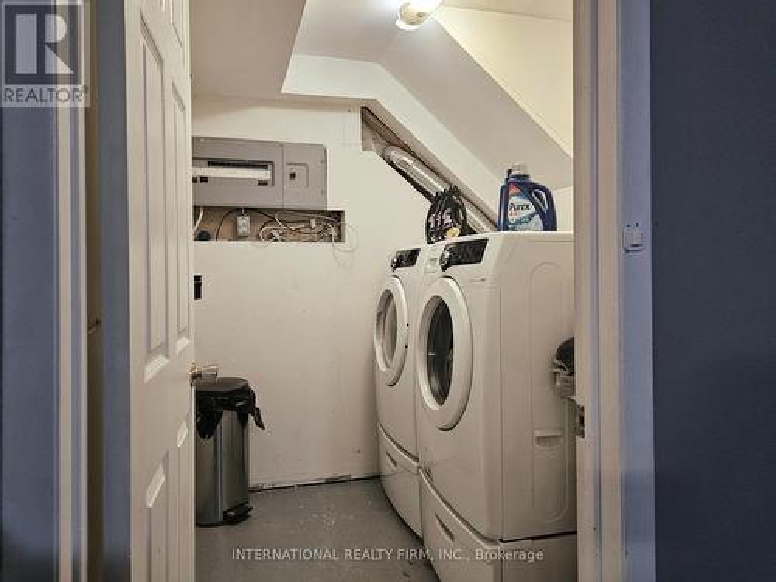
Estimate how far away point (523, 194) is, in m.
1.71
